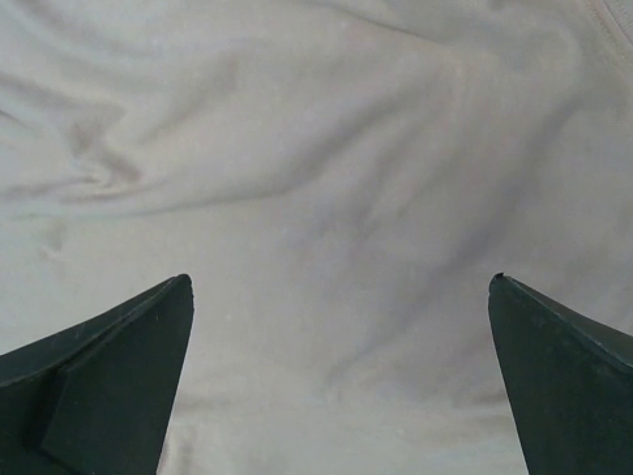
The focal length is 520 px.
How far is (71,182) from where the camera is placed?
270 millimetres

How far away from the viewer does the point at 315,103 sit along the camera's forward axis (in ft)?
0.709

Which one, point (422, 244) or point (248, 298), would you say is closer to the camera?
point (422, 244)

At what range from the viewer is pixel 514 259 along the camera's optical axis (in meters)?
0.202

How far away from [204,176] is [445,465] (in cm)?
17.4

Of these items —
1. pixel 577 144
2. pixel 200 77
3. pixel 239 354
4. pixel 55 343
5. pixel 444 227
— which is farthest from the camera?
pixel 239 354

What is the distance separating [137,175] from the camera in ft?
0.838

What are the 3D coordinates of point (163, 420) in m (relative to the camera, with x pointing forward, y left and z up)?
(0.129, 0.038, -0.045)

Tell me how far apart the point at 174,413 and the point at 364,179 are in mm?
166

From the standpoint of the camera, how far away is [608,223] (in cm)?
18.7

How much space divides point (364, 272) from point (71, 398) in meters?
0.153

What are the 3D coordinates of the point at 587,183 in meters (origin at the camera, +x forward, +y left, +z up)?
(0.186, -0.102, 0.020)

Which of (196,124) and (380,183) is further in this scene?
(196,124)

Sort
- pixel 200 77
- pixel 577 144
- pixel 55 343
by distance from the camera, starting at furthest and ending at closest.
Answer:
pixel 200 77, pixel 577 144, pixel 55 343

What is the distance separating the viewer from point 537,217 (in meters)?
0.196

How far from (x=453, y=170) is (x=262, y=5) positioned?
4.14 inches

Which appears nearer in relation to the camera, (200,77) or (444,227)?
(444,227)

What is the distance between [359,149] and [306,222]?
0.134ft

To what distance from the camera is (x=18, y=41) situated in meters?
0.262

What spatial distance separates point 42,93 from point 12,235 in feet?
0.273

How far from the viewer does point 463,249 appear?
0.684ft

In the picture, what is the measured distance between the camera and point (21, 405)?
74mm

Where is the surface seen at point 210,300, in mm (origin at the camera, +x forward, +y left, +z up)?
(257, 52, -31)
